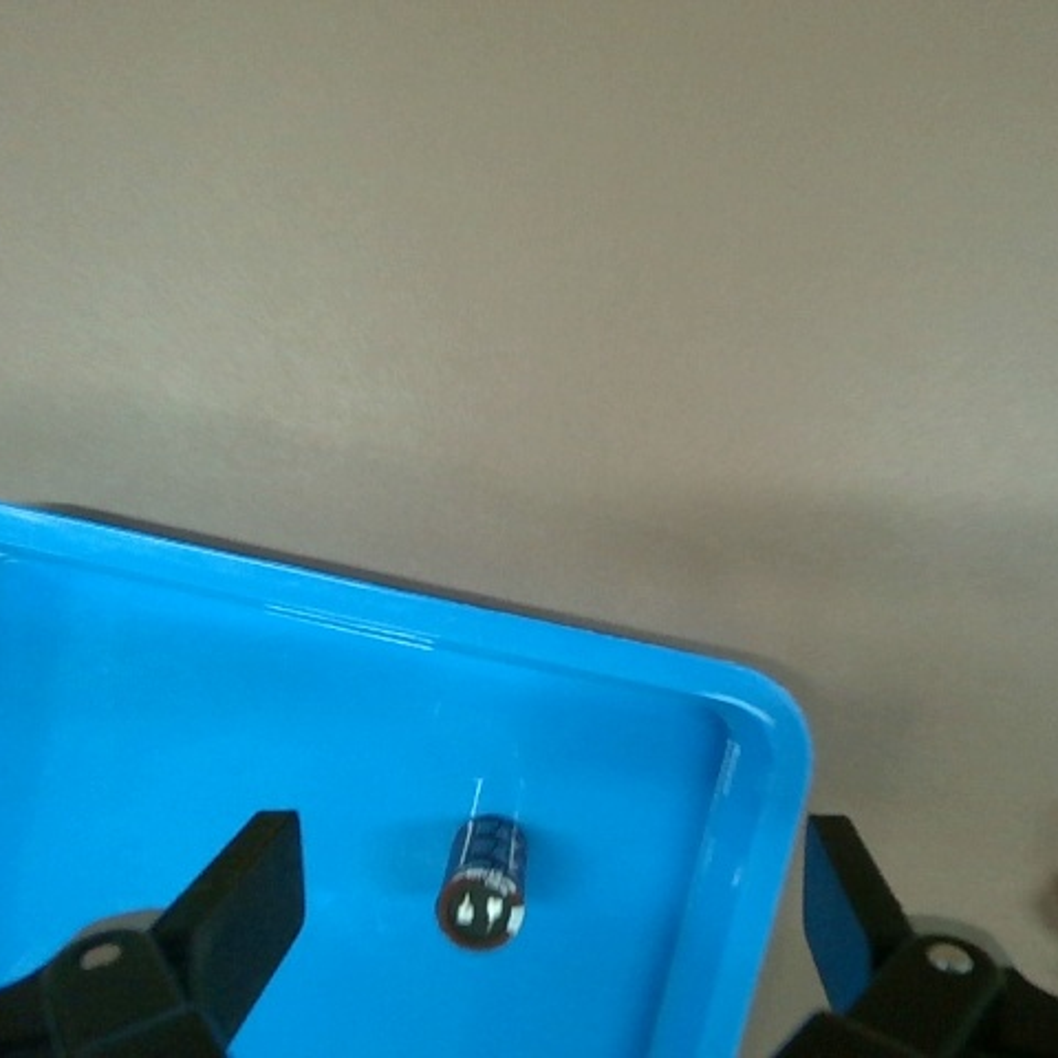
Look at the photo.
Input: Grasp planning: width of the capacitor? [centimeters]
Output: 2.8 centimetres
